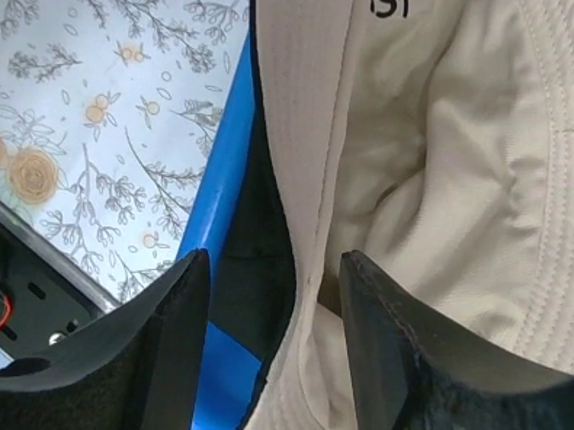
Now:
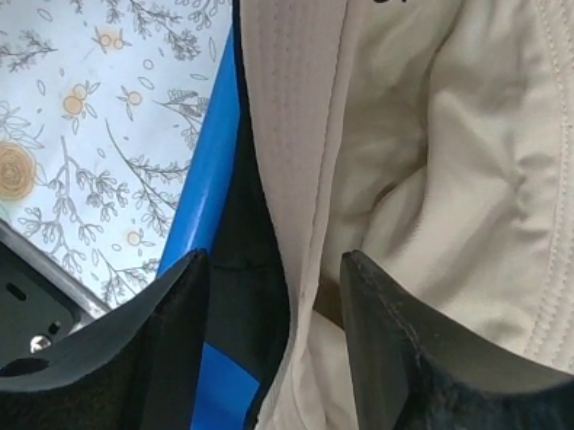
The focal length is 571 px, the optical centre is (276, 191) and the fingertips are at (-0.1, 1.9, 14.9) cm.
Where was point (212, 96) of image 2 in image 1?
[227, 106]
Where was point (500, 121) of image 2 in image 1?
[493, 127]
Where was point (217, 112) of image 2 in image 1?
[231, 117]
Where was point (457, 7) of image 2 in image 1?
[454, 23]
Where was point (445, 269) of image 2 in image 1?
[441, 266]
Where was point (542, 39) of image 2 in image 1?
[531, 51]
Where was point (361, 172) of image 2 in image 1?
[364, 175]
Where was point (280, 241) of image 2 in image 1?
[290, 229]
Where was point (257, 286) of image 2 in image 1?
[267, 276]
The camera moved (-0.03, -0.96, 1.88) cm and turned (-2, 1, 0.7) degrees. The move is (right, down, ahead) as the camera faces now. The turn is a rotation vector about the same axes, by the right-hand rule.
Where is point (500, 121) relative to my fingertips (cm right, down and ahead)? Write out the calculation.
In image 1: (493, 127)
Lens distortion: small
Corrected for the turn = (493, 127) rotated by (2, -1, -0.7) degrees = (482, 105)
Shift in x = 482 - 500 = -18 px
Pixels from centre = 482 - 276 = 206 px
Depth = (focal length * move right - pixels from centre * move ahead) / shift = (571 * (-0.03) - 206 * 1.88) / (-18) = (-17.13 - 387.28) / (-18) = -404.41 / (-18) = 22.5 cm
Right of the camera = (x - centre x) * depth / focal length = (500 - 276) * 22.5 / 571 = 8.8 cm
Down from the camera = (y - centre y) * depth / focal length = (121 - 191) * 22.5 / 571 = -2.8 cm
Offset = (right, down, depth) - fingertips = (8.8, -2.8, 22.5) - (-0.1, 1.9, 14.9) = (8.9, -4.7, 7.6) cm
Would the fingertips close on that exact spot? no
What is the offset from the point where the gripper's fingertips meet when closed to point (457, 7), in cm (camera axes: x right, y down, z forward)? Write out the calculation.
In image 1: (454, 23)
Lens distortion: small, but the point shifts too little to triangulate reliably
Depth ~ 23.9 cm
Right of the camera = (x - centre x) * depth / focal length = (457 - 276) * 23.9 / 571 = 7.6 cm
Down from the camera = (y - centre y) * depth / focal length = (7 - 191) * 23.9 / 571 = -7.7 cm
Offset = (right, down, depth) - fingertips = (7.6, -7.7, 23.9) - (-0.1, 1.9, 14.9) = (7.7, -9.6, 9.0) cm
Would the fingertips close on that exact spot? no
